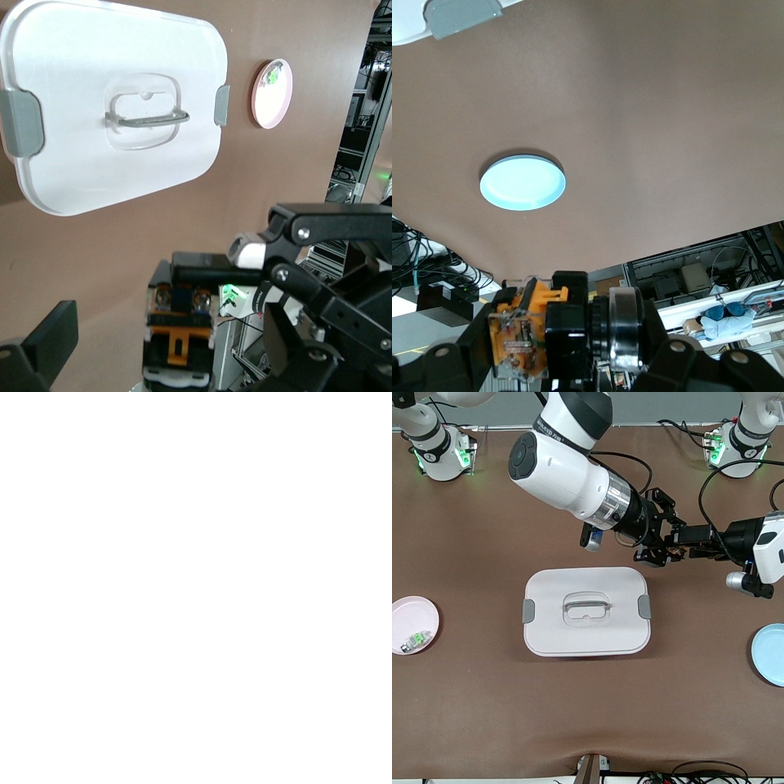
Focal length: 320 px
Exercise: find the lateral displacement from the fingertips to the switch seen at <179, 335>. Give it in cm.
I'd say 0.5 cm to the right.
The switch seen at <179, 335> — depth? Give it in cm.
The camera is 15.7 cm from the switch seen at <179, 335>.
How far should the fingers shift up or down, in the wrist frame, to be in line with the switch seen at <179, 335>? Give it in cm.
Estimate: 0.5 cm down.
